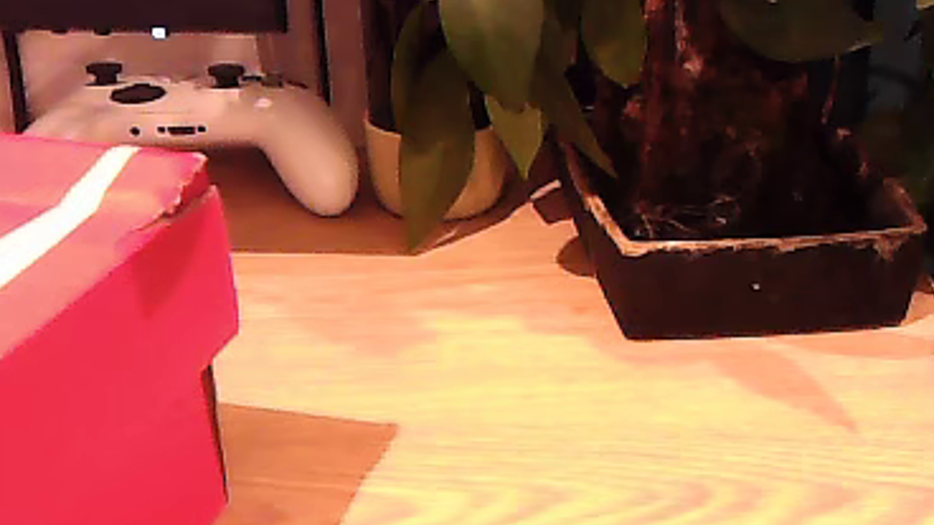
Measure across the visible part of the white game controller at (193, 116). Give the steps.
Actual span ~ 13.4 cm
Edges: (87, 87), (356, 161)
Apparent span = sqrt((356 - 87)**2 + (161 - 87)**2) = 279 px
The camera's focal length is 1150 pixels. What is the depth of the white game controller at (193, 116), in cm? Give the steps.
Depth = focal length * actual span / apparent span = 1150 * 13.4 / 279 = 55.2 cm
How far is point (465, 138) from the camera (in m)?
0.51
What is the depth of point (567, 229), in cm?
54.5
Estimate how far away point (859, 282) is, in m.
0.45
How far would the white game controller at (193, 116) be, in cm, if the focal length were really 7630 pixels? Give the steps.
Depth = focal length * actual span / apparent span = 7630 * 13.4 / 279 = 366.5 cm
